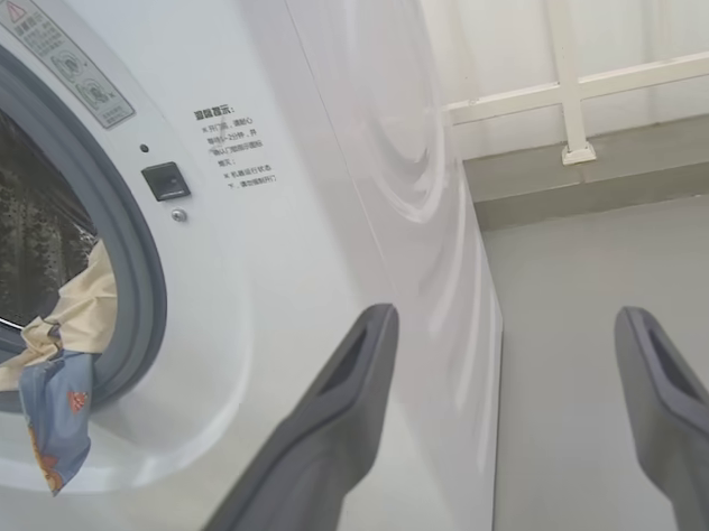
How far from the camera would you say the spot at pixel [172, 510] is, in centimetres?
Its depth is about 53.5 centimetres.
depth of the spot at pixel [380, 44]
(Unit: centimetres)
Its depth is about 48.4 centimetres.
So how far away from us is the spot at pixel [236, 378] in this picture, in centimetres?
The camera is 43.8 centimetres from the spot at pixel [236, 378].
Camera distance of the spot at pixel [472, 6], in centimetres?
About 118.3 centimetres.
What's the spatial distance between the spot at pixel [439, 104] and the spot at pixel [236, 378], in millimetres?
Close to 426 millimetres.
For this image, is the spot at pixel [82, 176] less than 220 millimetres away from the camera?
No.
